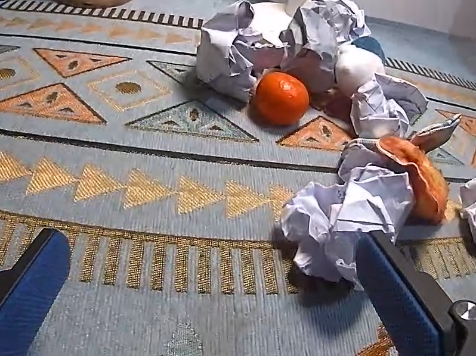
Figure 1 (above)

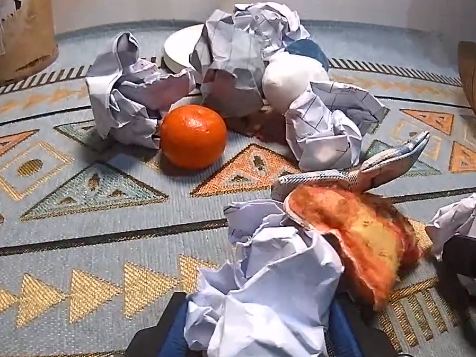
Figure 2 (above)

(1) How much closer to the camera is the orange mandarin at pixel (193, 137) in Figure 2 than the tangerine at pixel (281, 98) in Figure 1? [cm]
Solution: 8 centimeters
